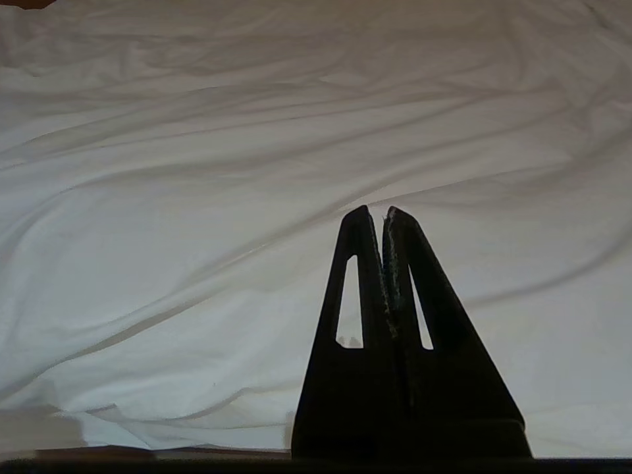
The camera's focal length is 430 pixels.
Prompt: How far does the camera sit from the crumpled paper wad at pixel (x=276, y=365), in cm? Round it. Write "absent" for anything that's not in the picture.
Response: absent

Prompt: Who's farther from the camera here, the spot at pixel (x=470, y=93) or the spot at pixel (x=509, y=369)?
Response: the spot at pixel (x=470, y=93)

